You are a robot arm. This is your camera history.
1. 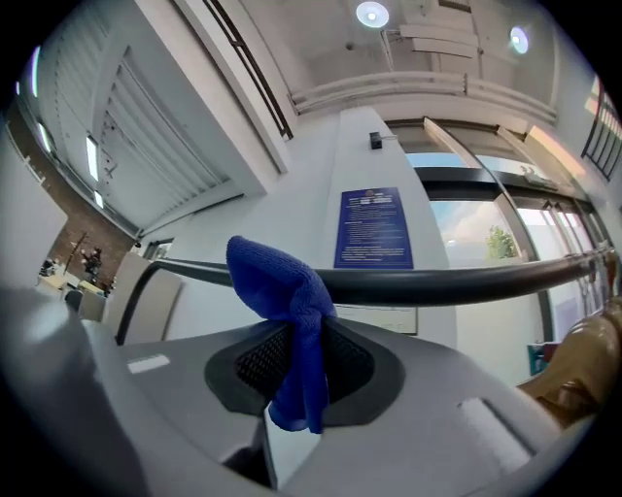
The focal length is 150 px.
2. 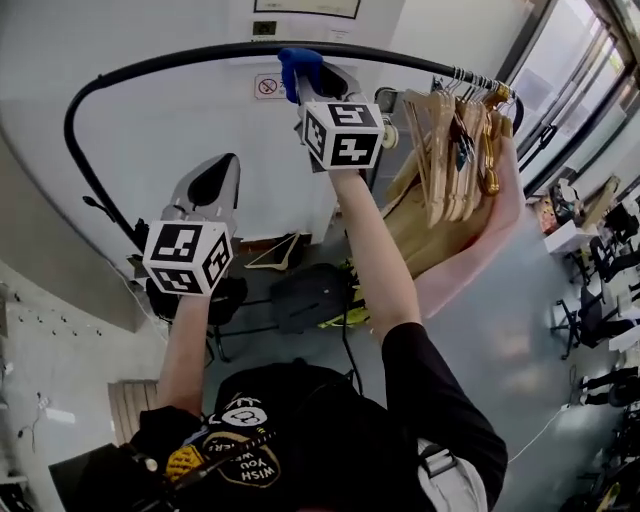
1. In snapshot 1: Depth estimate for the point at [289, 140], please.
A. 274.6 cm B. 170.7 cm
B.
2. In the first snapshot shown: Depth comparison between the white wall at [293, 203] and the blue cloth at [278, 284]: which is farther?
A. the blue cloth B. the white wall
B.
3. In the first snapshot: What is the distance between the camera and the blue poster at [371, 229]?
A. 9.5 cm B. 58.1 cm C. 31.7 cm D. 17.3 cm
B.
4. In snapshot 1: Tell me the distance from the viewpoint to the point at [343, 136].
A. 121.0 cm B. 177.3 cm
A.
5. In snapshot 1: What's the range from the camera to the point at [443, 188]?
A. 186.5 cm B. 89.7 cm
B.
